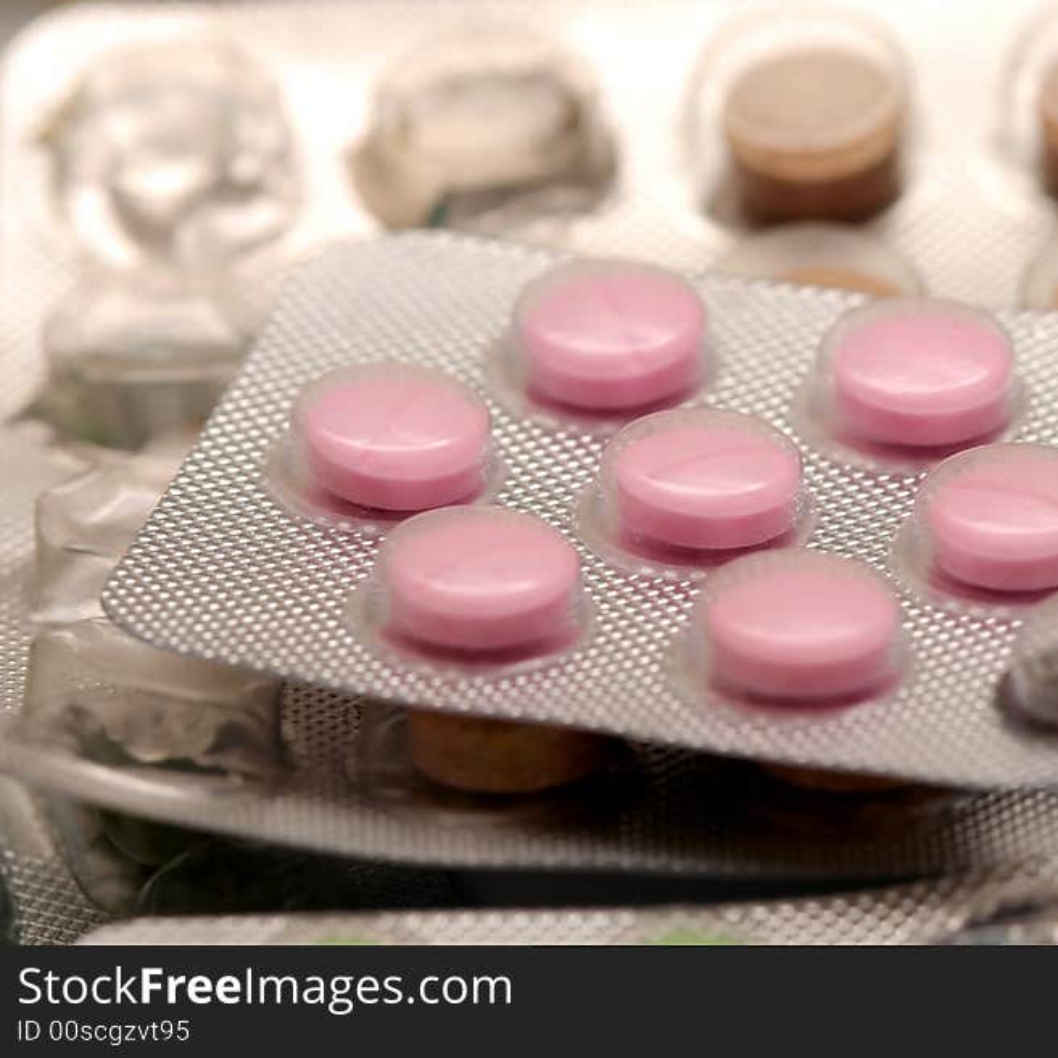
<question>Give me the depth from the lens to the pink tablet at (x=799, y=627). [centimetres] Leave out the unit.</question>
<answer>14.6</answer>
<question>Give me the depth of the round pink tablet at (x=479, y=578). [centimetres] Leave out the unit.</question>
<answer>14.9</answer>
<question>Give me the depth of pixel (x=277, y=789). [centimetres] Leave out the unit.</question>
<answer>14.9</answer>
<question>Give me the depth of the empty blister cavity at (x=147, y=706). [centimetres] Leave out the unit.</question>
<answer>15.5</answer>
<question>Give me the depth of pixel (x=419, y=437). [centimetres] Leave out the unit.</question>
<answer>15.7</answer>
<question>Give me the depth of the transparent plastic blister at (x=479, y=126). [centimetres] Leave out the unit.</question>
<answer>19.6</answer>
